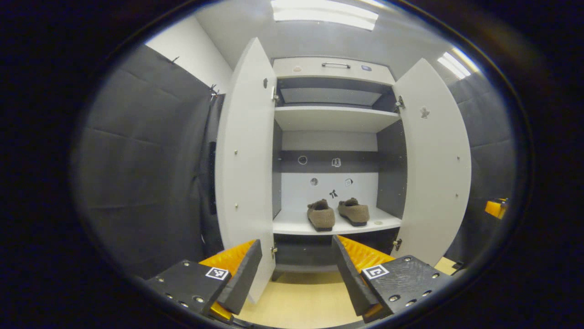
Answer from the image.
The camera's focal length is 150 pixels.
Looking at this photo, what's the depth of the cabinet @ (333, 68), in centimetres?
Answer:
47.4 cm
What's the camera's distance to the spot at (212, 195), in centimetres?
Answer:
98.1 cm
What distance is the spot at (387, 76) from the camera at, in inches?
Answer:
17.1 in
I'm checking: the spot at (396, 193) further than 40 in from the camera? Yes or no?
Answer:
no
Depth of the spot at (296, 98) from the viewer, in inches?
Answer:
27.4 in
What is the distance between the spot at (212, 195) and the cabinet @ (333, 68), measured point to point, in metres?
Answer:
1.185 m
